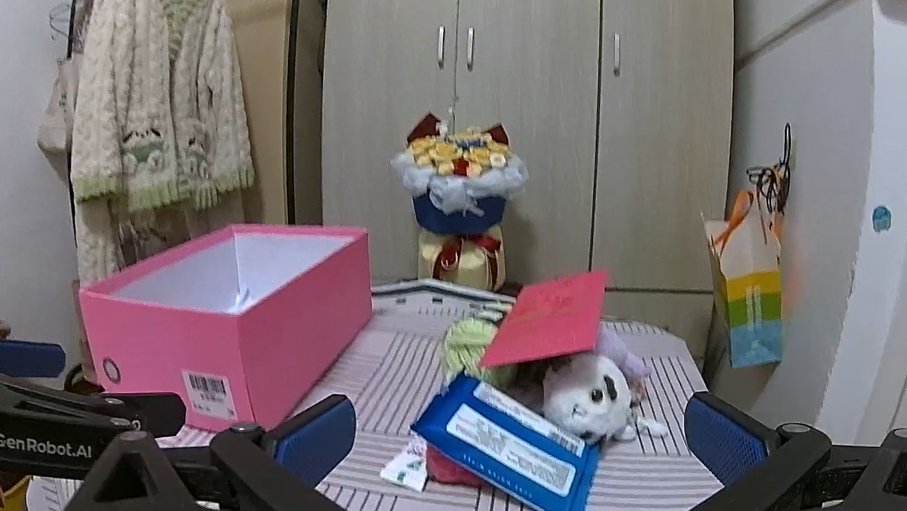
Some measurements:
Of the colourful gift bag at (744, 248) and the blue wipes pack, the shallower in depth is the blue wipes pack.
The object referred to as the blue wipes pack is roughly 13 centimeters long.
